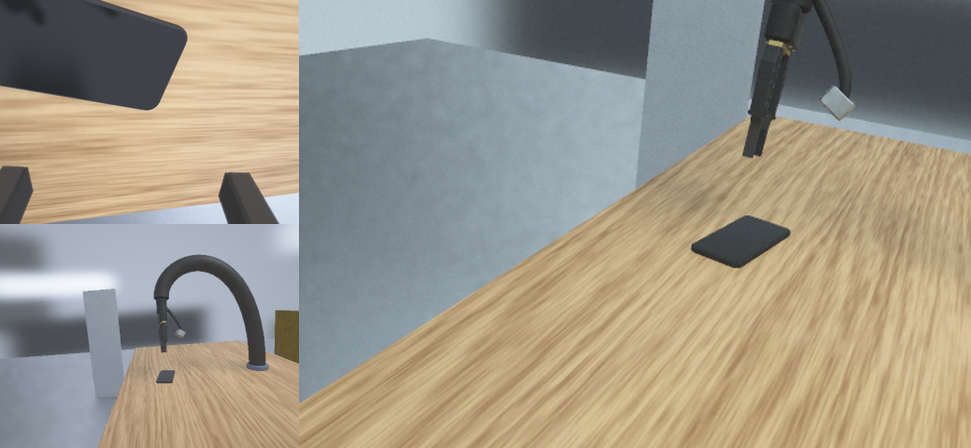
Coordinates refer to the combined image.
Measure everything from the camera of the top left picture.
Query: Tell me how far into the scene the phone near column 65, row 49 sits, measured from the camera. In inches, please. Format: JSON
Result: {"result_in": 6.6}
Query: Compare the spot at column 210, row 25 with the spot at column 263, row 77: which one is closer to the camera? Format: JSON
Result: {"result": "spot at column 210, row 25"}
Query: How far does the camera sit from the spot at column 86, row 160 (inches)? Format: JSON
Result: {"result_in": 9.3}
